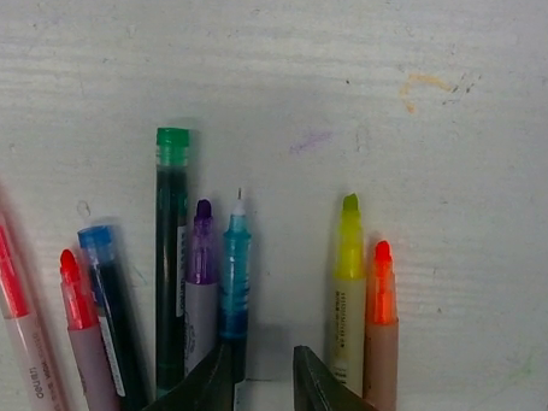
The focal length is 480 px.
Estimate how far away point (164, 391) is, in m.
0.16
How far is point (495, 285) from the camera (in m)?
0.15
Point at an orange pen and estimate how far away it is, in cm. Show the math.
Location: (379, 391)
Endpoints: (366, 329), (398, 330)
Size in pixels = sqrt((398 - 366)**2 + (330 - 329)**2) = 32 px
Real size ~ 1.0 cm
Distance from the camera = focal length * real size / size in pixels = 480 * 1.0 / 32 = 15.0 cm
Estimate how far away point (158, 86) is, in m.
0.14
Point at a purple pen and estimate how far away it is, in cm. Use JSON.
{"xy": [202, 263], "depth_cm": 14.6}
